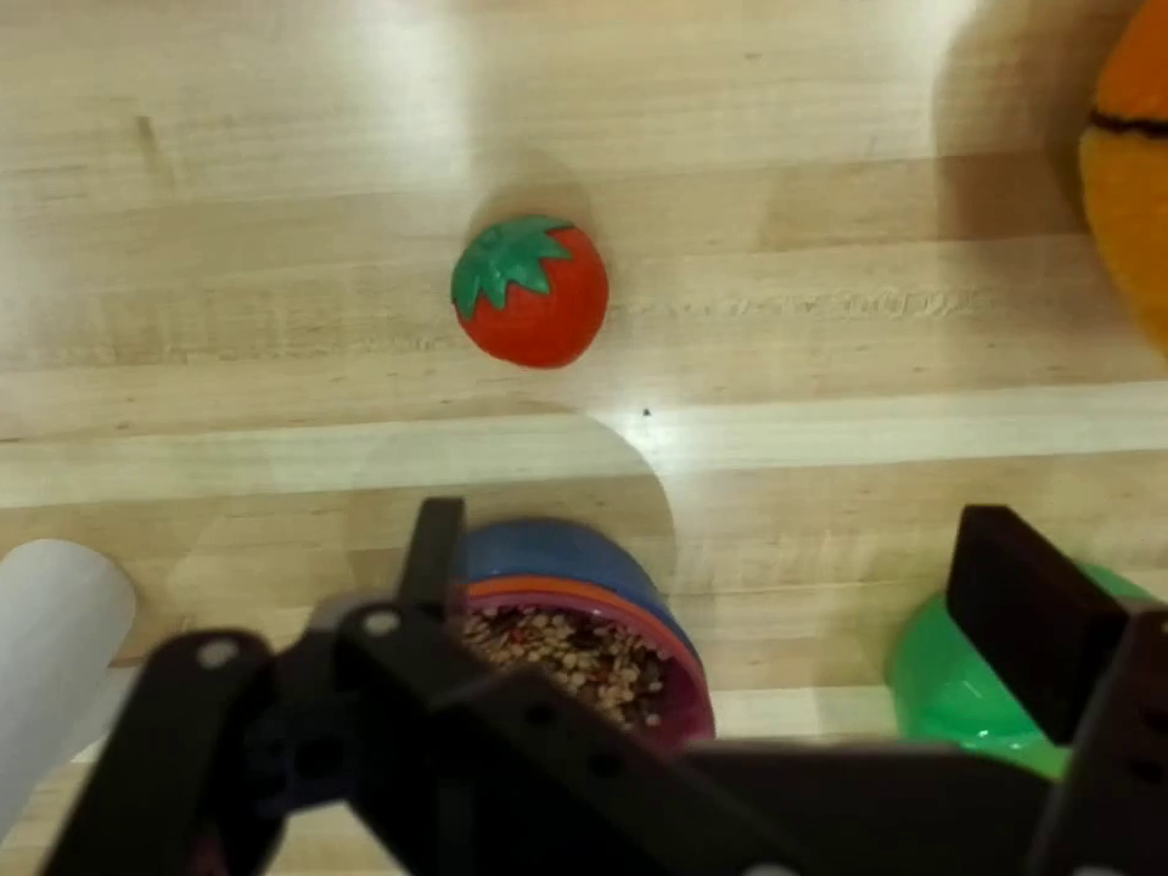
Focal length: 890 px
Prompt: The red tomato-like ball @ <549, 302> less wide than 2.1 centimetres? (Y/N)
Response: N

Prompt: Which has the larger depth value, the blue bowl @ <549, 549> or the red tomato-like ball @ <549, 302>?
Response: blue bowl

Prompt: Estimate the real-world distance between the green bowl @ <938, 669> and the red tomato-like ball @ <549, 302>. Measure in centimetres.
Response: 19.8

